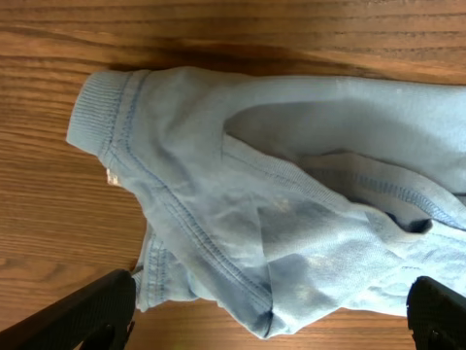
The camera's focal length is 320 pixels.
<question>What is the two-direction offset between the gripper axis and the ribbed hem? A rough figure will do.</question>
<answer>Left by 79 mm, up by 38 mm</answer>
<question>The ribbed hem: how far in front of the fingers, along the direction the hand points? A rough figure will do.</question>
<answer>Around 70 mm</answer>
